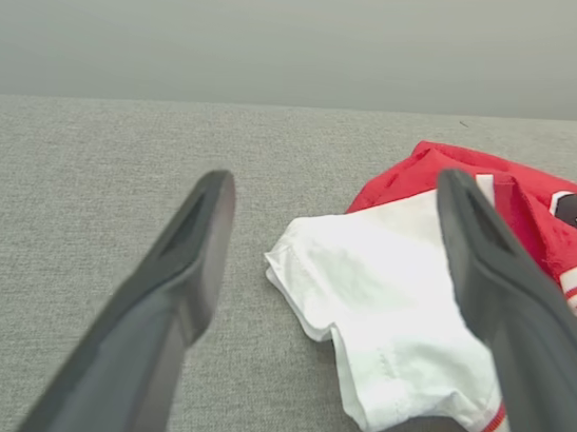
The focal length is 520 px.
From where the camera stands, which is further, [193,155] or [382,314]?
[193,155]

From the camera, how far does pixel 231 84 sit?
0.67 m

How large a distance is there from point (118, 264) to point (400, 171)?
163 mm

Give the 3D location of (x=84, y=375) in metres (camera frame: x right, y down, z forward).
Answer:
(-0.025, 0.020, 0.067)

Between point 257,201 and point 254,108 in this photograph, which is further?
point 254,108

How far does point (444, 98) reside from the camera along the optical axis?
0.70 m

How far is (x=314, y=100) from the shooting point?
2.262 feet

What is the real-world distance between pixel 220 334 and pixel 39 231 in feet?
0.38

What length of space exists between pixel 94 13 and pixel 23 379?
0.50 m

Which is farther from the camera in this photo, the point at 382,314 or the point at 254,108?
the point at 254,108

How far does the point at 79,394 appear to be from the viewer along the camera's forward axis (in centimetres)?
6.6

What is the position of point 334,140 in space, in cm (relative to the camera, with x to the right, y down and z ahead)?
(3.6, -5.9, 39.3)

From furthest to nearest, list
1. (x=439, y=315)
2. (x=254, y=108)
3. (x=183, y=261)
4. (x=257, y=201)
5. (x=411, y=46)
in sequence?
(x=411, y=46) → (x=254, y=108) → (x=257, y=201) → (x=439, y=315) → (x=183, y=261)

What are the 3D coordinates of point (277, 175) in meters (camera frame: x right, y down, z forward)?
(-0.007, -0.028, 0.342)

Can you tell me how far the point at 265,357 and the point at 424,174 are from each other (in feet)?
0.43

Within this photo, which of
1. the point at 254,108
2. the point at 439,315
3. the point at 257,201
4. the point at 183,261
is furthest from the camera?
the point at 254,108

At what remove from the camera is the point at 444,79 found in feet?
2.23

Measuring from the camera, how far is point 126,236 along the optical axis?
282 millimetres

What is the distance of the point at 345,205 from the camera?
1.058 feet

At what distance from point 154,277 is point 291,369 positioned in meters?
0.16

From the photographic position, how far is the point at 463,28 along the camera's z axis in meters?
0.63

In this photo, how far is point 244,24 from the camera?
0.61 m

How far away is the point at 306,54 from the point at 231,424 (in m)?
0.52
